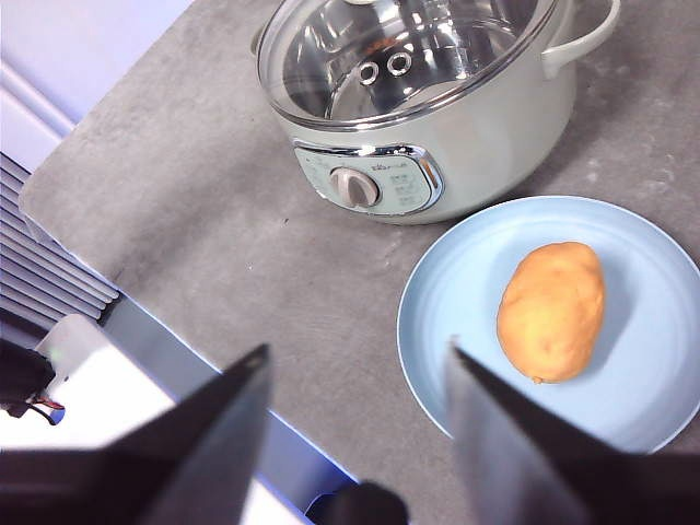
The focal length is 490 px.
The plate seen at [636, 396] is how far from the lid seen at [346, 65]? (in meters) approx. 0.362 m
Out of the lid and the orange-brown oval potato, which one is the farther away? the lid
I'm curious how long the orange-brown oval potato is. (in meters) approx. 0.091 m
